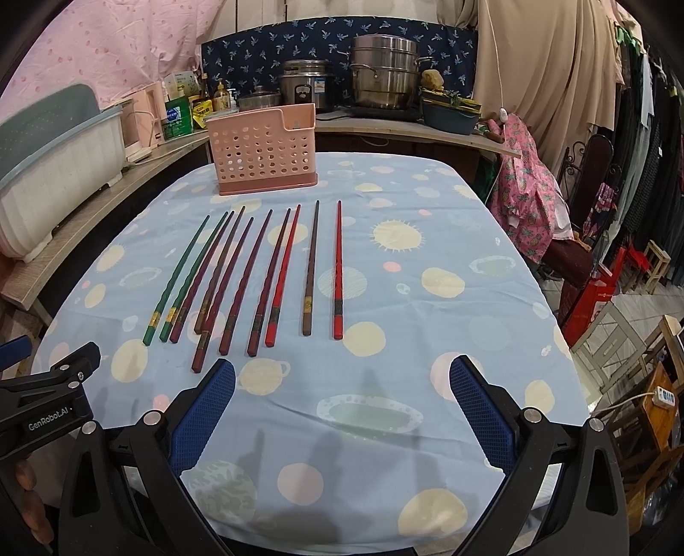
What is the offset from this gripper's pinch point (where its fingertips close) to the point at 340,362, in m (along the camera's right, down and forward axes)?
(-0.004, 0.022, 0.073)

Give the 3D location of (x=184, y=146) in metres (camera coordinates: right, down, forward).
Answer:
(-0.424, -0.376, 0.537)

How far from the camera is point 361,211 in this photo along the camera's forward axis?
368 millimetres

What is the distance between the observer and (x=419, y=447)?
15.1 centimetres

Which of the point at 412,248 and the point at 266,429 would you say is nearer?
the point at 266,429

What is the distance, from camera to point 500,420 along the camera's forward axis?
0.07 metres

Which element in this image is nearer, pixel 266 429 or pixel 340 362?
pixel 266 429

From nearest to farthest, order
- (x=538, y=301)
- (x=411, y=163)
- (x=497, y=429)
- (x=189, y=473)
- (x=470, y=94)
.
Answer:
(x=497, y=429) < (x=189, y=473) < (x=538, y=301) < (x=411, y=163) < (x=470, y=94)

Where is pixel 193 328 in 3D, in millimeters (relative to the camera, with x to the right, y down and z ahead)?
(-144, 39, 223)

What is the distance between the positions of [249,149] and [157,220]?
20.8 centimetres

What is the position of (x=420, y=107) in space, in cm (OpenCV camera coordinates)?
(30.5, -71.1, 84.3)

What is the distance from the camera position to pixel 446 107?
0.71m

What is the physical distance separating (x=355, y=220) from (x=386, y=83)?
797mm

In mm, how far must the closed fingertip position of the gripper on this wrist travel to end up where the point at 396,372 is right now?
82

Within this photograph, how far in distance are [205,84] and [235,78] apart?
0.668ft

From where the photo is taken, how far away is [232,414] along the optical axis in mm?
168

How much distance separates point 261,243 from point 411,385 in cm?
23.9

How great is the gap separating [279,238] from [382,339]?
18.2 cm

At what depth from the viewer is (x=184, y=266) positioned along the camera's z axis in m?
0.29

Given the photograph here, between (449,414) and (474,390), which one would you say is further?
(449,414)

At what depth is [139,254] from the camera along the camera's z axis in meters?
0.31

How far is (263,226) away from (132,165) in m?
0.54

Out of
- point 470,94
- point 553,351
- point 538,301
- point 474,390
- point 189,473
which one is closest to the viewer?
point 474,390

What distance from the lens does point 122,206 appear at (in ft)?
1.39

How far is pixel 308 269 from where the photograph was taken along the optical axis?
0.900 feet

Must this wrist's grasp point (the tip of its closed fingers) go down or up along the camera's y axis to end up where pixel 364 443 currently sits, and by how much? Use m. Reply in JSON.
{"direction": "down", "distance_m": 0.068}

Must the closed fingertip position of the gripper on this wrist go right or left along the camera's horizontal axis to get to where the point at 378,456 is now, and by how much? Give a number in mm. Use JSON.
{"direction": "right", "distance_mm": 22}
